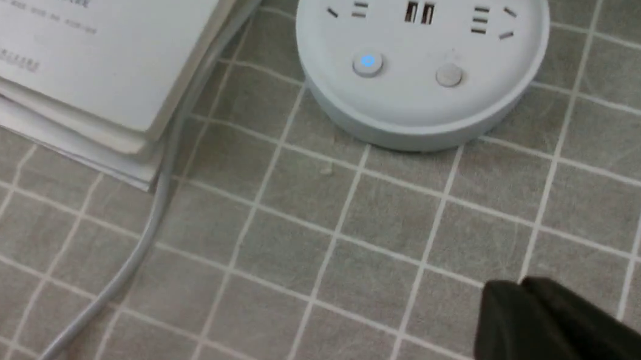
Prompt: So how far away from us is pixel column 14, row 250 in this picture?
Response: About 31 cm.

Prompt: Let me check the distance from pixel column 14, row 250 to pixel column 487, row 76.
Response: About 27 cm.

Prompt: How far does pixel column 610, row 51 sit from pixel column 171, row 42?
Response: About 24 cm.

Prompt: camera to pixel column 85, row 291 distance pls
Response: About 30 cm.

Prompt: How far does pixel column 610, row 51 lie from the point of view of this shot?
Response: About 31 cm.

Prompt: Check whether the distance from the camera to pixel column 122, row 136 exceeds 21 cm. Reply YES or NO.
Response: YES.

